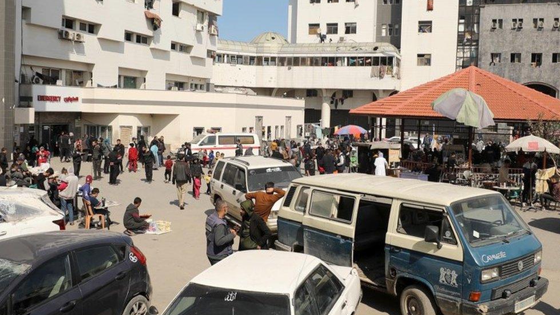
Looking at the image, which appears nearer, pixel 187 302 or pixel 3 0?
pixel 187 302

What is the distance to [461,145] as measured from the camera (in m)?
27.0

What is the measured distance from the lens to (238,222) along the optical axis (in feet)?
51.7

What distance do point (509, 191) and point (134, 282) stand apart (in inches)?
597

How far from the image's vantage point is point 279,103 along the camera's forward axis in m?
54.1

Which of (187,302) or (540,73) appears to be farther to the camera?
(540,73)

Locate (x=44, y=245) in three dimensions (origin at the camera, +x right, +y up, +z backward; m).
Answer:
(-2.70, -1.02, -7.07)

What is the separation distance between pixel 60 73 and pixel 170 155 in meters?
12.7

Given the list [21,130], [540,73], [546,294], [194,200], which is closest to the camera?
[546,294]

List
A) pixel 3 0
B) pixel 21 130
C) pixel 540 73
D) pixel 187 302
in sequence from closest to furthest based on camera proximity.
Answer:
pixel 187 302 → pixel 3 0 → pixel 21 130 → pixel 540 73

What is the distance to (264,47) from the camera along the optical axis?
208 ft

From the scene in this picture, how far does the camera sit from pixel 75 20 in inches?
1621

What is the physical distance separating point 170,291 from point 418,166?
14474 millimetres

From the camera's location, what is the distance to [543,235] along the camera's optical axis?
1525cm

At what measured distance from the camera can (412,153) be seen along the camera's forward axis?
2499 centimetres

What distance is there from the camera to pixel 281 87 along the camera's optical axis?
207ft

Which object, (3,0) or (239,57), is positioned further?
(239,57)

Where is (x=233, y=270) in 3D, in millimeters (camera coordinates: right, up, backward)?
(-471, -1153, -6219)

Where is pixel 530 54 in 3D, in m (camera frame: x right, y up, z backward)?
(22.58, 9.18, -55.30)

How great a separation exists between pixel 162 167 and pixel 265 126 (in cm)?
1816

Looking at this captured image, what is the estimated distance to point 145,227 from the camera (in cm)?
1548

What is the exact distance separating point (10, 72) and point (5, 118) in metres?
2.23

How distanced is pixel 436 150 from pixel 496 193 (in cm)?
1658
